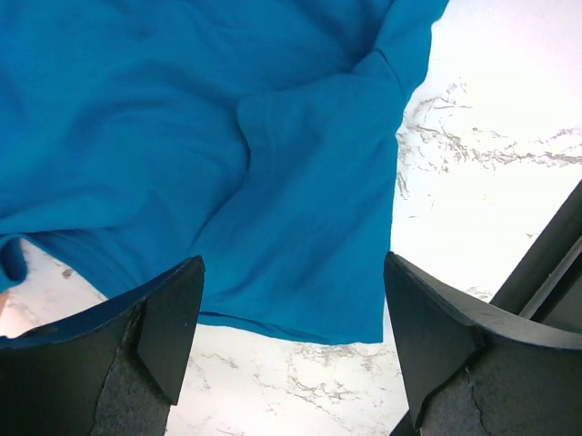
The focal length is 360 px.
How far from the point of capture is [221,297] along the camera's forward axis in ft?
0.794

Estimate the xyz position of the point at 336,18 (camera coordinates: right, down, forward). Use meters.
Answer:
(0.022, -0.111, 0.195)

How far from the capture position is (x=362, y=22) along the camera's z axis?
0.639ft

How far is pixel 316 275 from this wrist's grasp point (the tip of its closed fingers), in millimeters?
94

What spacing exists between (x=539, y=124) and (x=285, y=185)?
0.156 m

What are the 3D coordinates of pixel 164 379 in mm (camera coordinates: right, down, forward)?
(-39, 47, 104)

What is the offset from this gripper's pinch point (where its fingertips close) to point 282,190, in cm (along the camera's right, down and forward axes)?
(-0.7, -3.7, 7.3)

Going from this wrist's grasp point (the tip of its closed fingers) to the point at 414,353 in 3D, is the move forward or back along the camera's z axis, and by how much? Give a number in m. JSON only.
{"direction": "back", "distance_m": 0.039}

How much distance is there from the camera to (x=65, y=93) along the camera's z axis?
0.210 meters

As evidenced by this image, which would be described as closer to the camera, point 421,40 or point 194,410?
point 421,40

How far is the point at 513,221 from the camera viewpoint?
228 millimetres

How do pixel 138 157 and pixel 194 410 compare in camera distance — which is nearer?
pixel 138 157

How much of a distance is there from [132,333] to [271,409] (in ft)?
0.785

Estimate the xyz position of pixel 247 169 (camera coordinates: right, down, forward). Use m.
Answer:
(-0.030, -0.031, 0.225)

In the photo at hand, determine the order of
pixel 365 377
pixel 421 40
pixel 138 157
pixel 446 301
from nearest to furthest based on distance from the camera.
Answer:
1. pixel 446 301
2. pixel 421 40
3. pixel 138 157
4. pixel 365 377

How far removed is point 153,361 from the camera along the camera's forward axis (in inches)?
3.79

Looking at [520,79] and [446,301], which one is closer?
[446,301]

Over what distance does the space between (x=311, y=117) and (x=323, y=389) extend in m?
0.205

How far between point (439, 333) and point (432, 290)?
14mm

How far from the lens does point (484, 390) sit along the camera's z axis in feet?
0.228

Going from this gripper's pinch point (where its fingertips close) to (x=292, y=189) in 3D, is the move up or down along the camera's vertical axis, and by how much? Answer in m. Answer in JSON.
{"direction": "up", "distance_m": 0.037}

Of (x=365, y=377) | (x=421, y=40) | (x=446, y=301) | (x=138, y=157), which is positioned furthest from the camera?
(x=365, y=377)

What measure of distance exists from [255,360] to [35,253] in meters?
0.179

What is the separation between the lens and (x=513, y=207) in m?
0.225

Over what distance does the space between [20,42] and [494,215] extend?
308 mm

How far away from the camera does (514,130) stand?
21.1 cm

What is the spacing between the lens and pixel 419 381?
106mm
